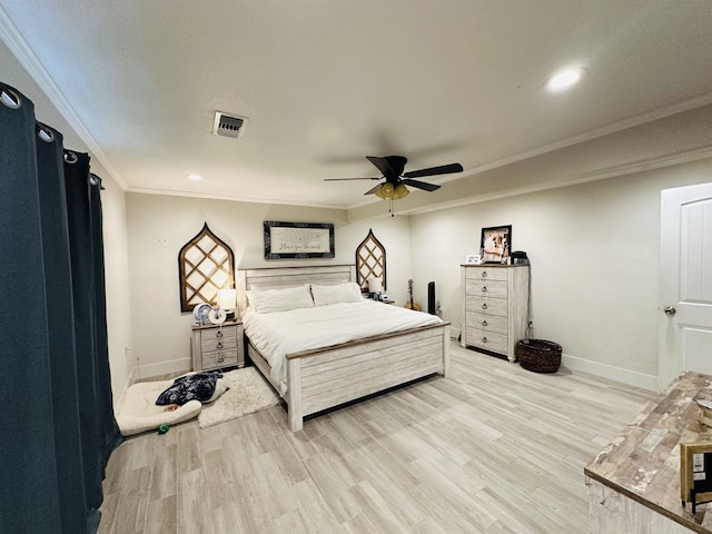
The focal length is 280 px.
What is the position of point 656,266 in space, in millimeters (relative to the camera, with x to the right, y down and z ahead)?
(3129, -6, 2945)

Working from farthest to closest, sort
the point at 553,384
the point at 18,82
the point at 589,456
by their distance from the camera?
the point at 553,384 > the point at 589,456 > the point at 18,82

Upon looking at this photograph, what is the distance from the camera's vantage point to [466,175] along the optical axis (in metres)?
3.20

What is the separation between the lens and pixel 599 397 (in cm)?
291

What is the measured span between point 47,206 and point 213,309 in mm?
2835

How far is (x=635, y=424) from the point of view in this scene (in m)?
1.22

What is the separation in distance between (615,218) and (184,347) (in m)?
5.65

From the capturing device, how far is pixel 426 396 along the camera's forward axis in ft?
9.90

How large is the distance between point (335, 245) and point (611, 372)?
4.21 m

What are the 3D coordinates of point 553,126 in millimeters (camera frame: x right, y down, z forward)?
(1503, -1071, 2156)

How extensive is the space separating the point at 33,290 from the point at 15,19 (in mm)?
1061

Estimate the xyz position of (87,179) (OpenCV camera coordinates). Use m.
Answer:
(-1.65, -0.54, 1.74)

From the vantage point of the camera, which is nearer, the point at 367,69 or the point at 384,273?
the point at 367,69

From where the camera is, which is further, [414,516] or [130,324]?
[130,324]

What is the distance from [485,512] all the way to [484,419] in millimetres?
1001

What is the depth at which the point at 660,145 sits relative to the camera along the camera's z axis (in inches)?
76.9

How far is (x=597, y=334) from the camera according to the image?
11.2 ft

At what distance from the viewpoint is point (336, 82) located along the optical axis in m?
1.57

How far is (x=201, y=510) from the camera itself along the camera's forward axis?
1708 mm

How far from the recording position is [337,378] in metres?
2.72

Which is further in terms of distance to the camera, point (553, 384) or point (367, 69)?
point (553, 384)

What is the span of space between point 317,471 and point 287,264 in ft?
10.8

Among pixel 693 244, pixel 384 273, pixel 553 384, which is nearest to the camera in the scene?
pixel 693 244
